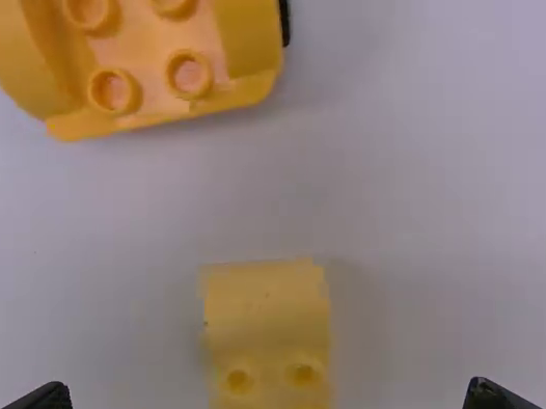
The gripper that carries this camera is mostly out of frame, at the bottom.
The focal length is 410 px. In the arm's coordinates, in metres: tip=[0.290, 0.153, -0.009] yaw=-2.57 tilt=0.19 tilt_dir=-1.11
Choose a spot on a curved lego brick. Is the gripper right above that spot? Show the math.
Curved lego brick: pixel (268, 296)
Where the gripper would land: (266, 381)
Gap right in the picture ≈ 0.001 m
Gap up in the picture ≈ 0.022 m
Picture right, in the arm's axes = (cos(yaw), sin(yaw)) = (cos(-2.57), sin(-2.57)) = (-0.841, -0.541)
Picture up, in the arm's axes = (-sin(yaw), cos(yaw)) = (0.541, -0.841)
Move = gap right × picture right + gap up × picture up = 0.001 × (-0.841, -0.541) + 0.022 × (0.541, -0.841) = (0.011, -0.019) m
Goal = tip + move = (0.290, 0.153) + (0.011, -0.019) = (0.301, 0.134) m
Length of the move = √(0.011² + (-0.019)²) = 0.022 m
Lined up (within 0.02 m)? 0.022 ≥ 0.02, so no
